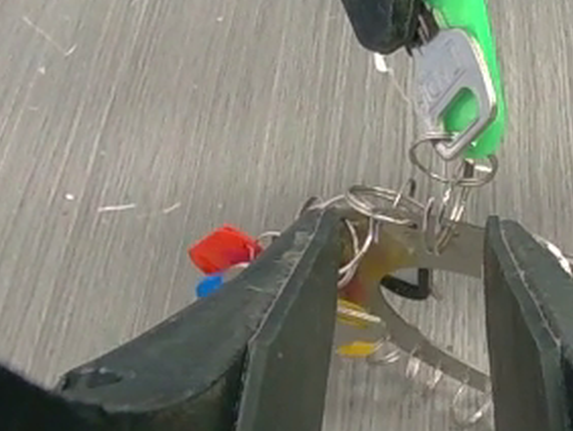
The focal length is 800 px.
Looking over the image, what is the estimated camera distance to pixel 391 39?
150 millimetres

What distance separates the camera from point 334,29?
422mm

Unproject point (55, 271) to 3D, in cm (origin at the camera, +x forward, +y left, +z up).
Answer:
(37.7, 10.0, -2.4)

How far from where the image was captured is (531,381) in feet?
0.283

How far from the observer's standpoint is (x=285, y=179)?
378mm

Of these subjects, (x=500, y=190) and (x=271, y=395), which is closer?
(x=271, y=395)

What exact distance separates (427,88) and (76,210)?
0.272 m

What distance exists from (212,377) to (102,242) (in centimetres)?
31.3

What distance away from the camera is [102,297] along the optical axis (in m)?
0.365

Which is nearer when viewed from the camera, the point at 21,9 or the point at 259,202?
the point at 259,202

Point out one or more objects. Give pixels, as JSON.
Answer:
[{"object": "keyring", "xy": [380, 206]}]

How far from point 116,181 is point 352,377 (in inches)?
5.94

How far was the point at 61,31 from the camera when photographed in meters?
0.456

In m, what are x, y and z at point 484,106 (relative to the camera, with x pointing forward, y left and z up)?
(0.134, -0.034, 0.019)

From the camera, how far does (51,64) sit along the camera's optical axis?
44.4cm

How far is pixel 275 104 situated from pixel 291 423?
0.313 metres

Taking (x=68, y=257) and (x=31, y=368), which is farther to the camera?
(x=68, y=257)

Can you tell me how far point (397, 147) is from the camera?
1.232 feet
